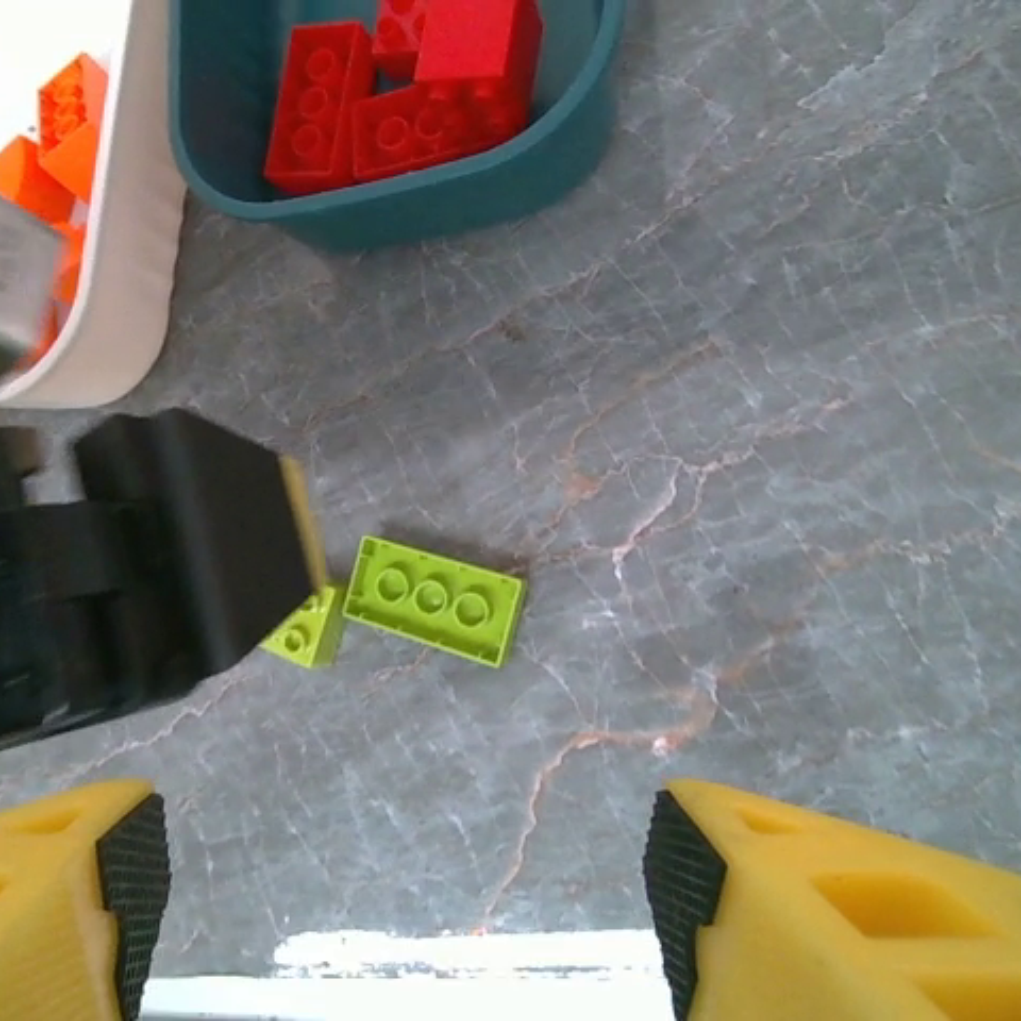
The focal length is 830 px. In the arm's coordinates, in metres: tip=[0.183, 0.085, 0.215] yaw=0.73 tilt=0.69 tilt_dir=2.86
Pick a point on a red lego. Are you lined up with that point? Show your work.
Red lego: pixel (330, 64)
Where the gripper would land, going straight down: (653, 672)
Gap right in the picture ≈ -0.111 m
Gap up in the picture ≈ 0.236 m
Picture right, in the arm's axes = (cos(yaw), sin(yaw)) = (cos(0.73), sin(0.73)) = (0.745, 0.667)
Picture up, in the arm's axes = (-sin(yaw), cos(yaw)) = (-0.667, 0.745)
Move = gap right × picture right + gap up × picture up = -0.111 × (0.745, 0.667) + 0.236 × (-0.667, 0.745) = (-0.240, 0.102) m
Goal = tip + move = (0.183, 0.085) + (-0.240, 0.102) = (-0.057, 0.187) m
Distance to move = √((-0.240)² + 0.102²) = 0.261 m
Lined up (within 0.02 m)? 0.261 ≥ 0.02, so no
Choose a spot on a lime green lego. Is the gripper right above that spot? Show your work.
Lime green lego: pixel (458, 607)
Where the gripper would land, going straight down: (653, 672)
Gap right in the picture ≈ -0.066 m
Gap up in the picture ≈ 0.022 m
Picture right, in the arm's axes = (cos(yaw), sin(yaw)) = (cos(0.73), sin(0.73)) = (0.745, 0.667)
Picture up, in the arm's axes = (-sin(yaw), cos(yaw)) = (-0.667, 0.745)
Move = gap right × picture right + gap up × picture up = -0.066 × (0.745, 0.667) + 0.022 × (-0.667, 0.745) = (-0.064, -0.028) m
Goal = tip + move = (0.183, 0.085) + (-0.064, -0.028) = (0.119, 0.057) m
Distance to move = √((-0.064)² + (-0.028)²) = 0.070 m
Lined up (within 0.02 m)? 0.070 ≥ 0.02, so no
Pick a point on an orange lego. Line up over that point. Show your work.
Orange lego: pixel (75, 94)
Where the gripper would land, going straight down: (653, 672)
Gap right in the picture ≈ -0.245 m
Gap up in the picture ≈ 0.259 m
Picture right, in the arm's axes = (cos(yaw), sin(yaw)) = (cos(0.73), sin(0.73)) = (0.745, 0.667)
Picture up, in the arm's axes = (-sin(yaw), cos(yaw)) = (-0.667, 0.745)
Move = gap right × picture right + gap up × picture up = -0.245 × (0.745, 0.667) + 0.259 × (-0.667, 0.745) = (-0.355, 0.030) m
Goal = tip + move = (0.183, 0.085) + (-0.355, 0.030) = (-0.172, 0.115) m
Distance to move = √((-0.355)² + 0.030²) = 0.356 m
Already lined up (within 0.02 m)? 0.356 ≥ 0.02, so no
